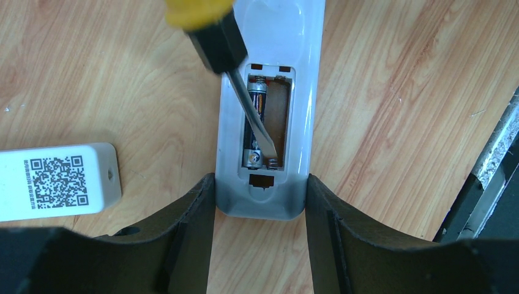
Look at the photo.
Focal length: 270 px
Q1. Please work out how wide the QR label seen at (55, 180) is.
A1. 1.1 in.

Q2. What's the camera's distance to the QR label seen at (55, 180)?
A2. 5.1 in.

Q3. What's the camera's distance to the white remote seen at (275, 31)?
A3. 4.9 in.

